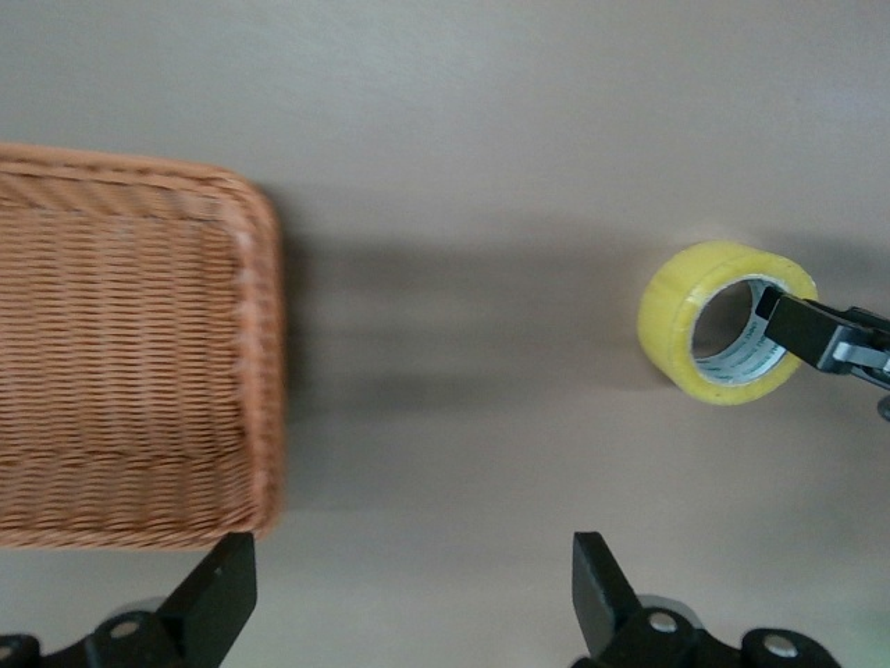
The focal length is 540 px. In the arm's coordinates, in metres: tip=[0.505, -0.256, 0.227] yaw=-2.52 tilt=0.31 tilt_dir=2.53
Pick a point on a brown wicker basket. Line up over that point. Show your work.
Brown wicker basket: pixel (138, 350)
Where the gripper would land: (397, 308)
Error right in the picture ≈ -0.175 m
Error up in the picture ≈ -0.016 m
Picture right, in the arm's axes = (cos(yaw), sin(yaw)) = (cos(-2.52), sin(-2.52)) = (-0.813, -0.582)
Picture up, in the arm's axes = (-sin(yaw), cos(yaw)) = (0.582, -0.813)
Move = error right × picture right + error up × picture up = -0.175 × (-0.813, -0.582) + (-0.016) × (0.582, -0.813) = (0.133, 0.115) m
Target = tip + move = (0.505, -0.256) + (0.133, 0.115) = (0.638, -0.141) m
Length of the move = √(0.133² + 0.115²) = 0.176 m
Lined up already (within 0.02 m)? 0.176 ≥ 0.02, so no
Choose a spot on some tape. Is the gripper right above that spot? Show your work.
Tape: pixel (683, 312)
Where the gripper would land: (397, 308)
Error right in the picture ≈ 0.188 m
Error up in the picture ≈ 0.000 m
Picture right, in the arm's axes = (cos(yaw), sin(yaw)) = (cos(-2.52), sin(-2.52)) = (-0.813, -0.582)
Picture up, in the arm's axes = (-sin(yaw), cos(yaw)) = (0.582, -0.813)
Move = error right × picture right + error up × picture up = 0.188 × (-0.813, -0.582) + 0.000 × (0.582, -0.813) = (-0.153, -0.109) m
Target = tip + move = (0.505, -0.256) + (-0.153, -0.109) = (0.352, -0.365) m
Length of the move = √((-0.153)² + (-0.109)²) = 0.188 m
Lined up (within 0.02 m)? 0.188 ≥ 0.02, so no
